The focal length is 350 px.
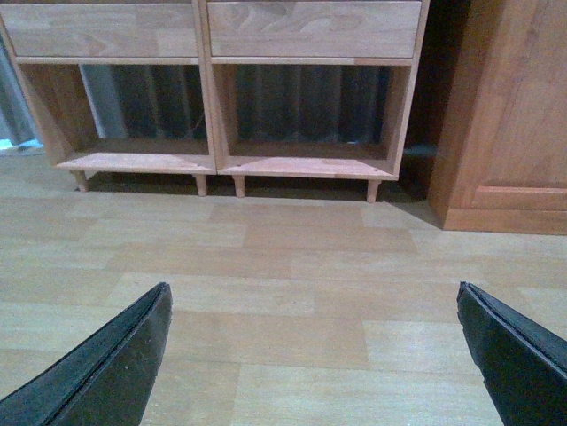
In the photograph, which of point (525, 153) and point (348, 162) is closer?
point (525, 153)

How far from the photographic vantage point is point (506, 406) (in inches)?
3.24

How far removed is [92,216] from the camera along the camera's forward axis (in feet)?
3.795

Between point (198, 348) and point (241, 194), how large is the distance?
628mm

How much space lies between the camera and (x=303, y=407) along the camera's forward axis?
0.627 meters

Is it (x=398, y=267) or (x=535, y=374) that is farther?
(x=398, y=267)

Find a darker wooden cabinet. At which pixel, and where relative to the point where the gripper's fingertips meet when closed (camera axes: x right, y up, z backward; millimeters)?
(505, 115), offset (561, 283, -796)

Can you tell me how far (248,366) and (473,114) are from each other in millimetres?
818

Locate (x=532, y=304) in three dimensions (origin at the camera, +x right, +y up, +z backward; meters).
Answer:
(0.594, -0.209, -0.833)

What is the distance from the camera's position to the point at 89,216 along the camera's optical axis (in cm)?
116.2

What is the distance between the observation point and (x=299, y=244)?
1.038 m

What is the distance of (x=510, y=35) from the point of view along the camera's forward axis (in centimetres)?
80.8

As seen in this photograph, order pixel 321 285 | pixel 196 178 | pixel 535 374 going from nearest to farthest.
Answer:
pixel 535 374 → pixel 321 285 → pixel 196 178

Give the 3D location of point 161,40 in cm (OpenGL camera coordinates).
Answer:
(-33.4, 48.3, -95.7)

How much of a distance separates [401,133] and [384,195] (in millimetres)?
263

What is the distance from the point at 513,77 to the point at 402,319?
64.3cm

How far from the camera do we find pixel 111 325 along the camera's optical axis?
77 millimetres

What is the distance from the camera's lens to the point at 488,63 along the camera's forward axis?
0.841 metres
